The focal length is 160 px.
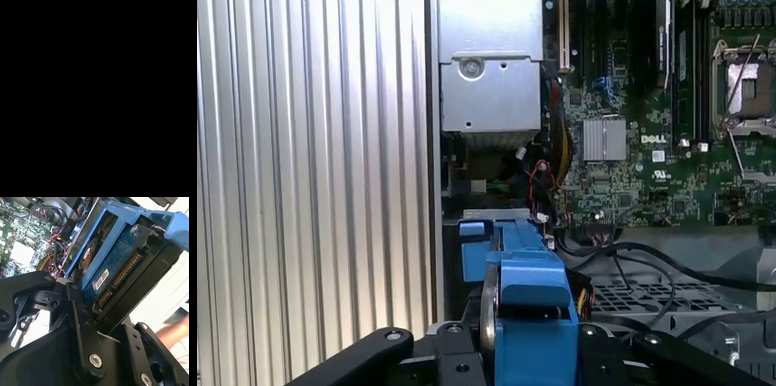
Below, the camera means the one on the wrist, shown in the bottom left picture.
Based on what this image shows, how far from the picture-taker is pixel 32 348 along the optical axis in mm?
63

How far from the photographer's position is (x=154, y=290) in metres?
0.436

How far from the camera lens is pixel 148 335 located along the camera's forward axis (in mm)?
111

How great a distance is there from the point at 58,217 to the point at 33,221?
53mm

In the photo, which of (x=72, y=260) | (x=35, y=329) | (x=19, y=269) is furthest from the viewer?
(x=19, y=269)

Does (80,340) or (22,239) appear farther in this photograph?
(22,239)

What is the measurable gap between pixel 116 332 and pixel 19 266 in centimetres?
32.8

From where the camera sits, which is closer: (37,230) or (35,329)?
(35,329)

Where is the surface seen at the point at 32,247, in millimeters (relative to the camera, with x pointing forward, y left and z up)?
(338, 138, 99)

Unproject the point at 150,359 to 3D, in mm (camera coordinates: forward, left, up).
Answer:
(103, -36, -44)

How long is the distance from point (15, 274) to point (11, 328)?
1.144 feet

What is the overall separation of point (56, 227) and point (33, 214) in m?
0.052

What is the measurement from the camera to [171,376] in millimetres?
88

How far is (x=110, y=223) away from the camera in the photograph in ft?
0.481

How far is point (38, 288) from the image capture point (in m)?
0.096

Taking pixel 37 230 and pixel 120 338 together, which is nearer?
pixel 120 338

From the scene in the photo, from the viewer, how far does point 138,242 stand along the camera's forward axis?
95 mm

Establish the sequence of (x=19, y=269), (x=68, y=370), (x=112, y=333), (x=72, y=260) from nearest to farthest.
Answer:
(x=68, y=370)
(x=112, y=333)
(x=72, y=260)
(x=19, y=269)

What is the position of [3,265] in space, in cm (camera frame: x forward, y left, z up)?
(35.6, 21.6, 6.3)

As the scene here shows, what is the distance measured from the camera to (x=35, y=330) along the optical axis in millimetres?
274

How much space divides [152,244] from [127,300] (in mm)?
36

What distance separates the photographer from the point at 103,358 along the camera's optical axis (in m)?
0.069

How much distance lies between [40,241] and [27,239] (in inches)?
1.18
